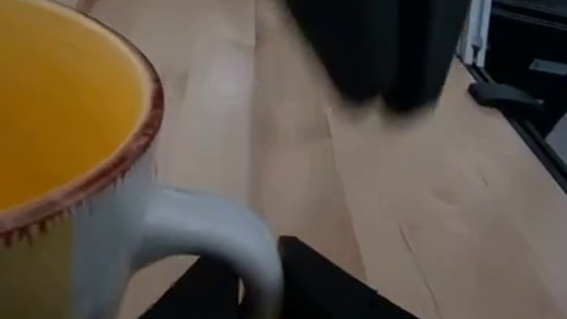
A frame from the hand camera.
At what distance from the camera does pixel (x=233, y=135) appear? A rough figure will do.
0.26 m
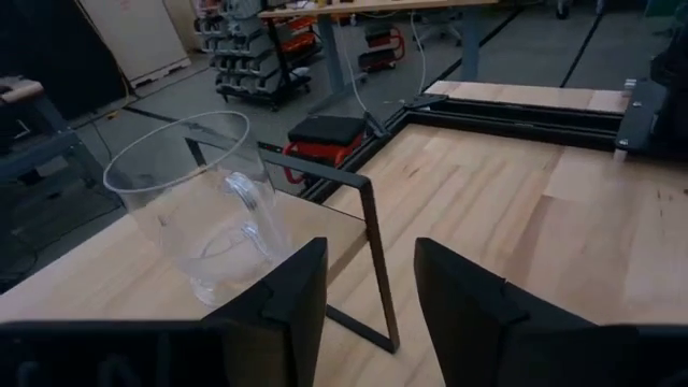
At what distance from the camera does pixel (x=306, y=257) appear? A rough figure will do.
0.09 m
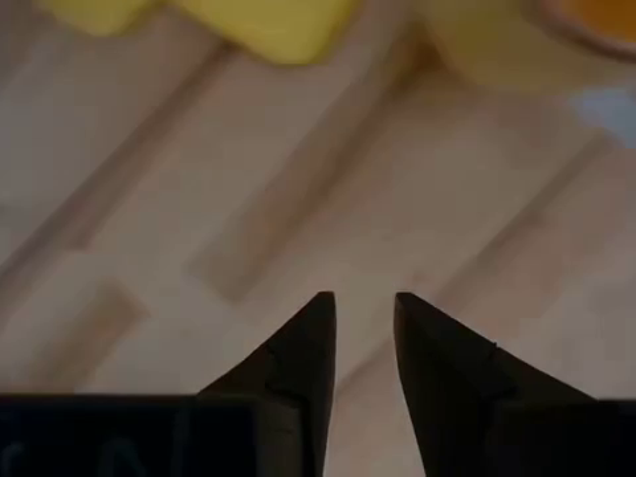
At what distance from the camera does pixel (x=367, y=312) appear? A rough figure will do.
0.20 m
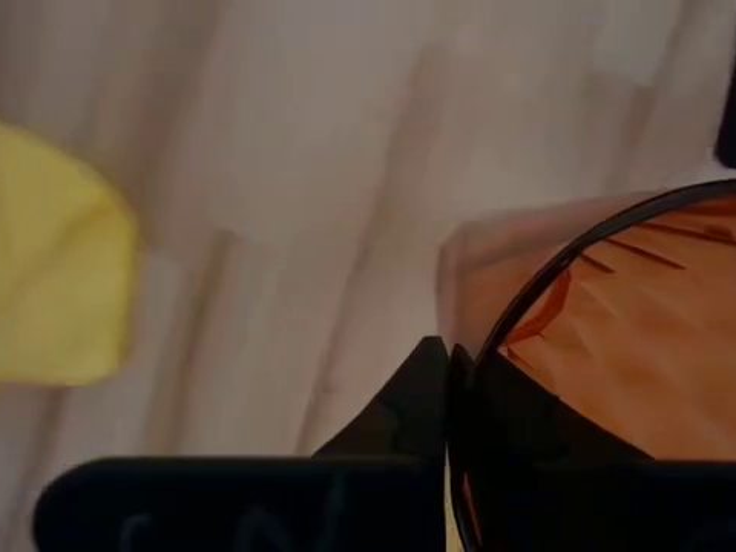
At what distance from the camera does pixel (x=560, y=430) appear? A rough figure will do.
0.06 m
